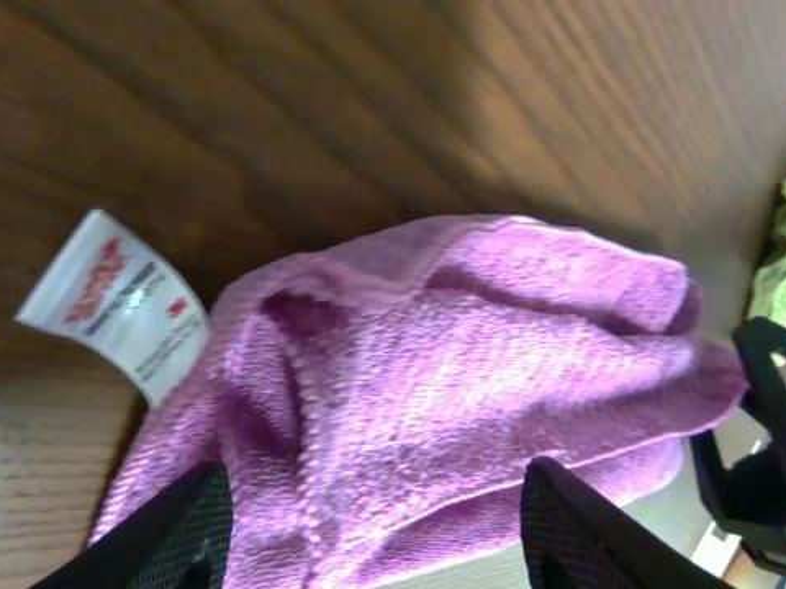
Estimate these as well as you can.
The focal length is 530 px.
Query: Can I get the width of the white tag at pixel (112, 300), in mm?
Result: 22
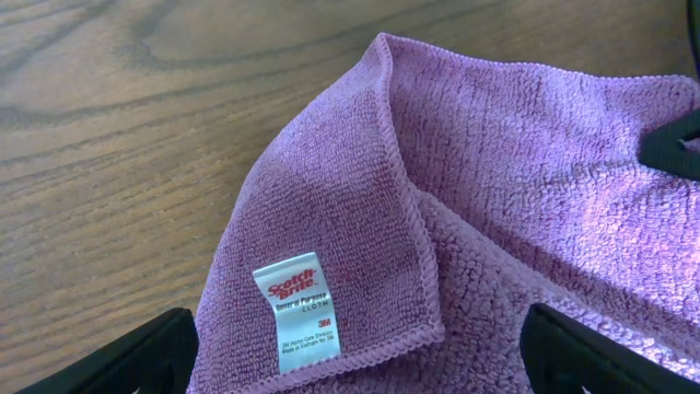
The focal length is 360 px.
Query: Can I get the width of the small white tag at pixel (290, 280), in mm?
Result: 19
